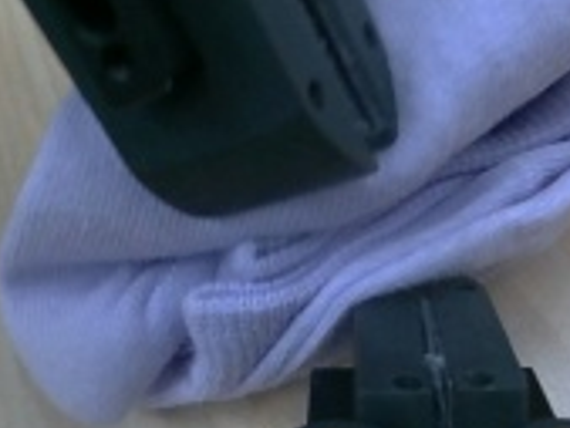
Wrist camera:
Estimate the real-world distance between the spot at pixel (268,173) and the spot at pixel (261,426).
Options: 3 inches | 5 inches | 8 inches | 2 inches
-> 2 inches
What distance is the spot at pixel (261,426) from the camera at?
Options: 9 inches | 4 inches
-> 4 inches
how far apart the spot at pixel (59,358) and the spot at pixel (18,126)
Options: 3 inches | 1 inch
-> 3 inches
What's the range from the camera to the spot at pixel (59,358)?
Options: 9 inches | 4 inches | 3 inches | 6 inches
-> 4 inches
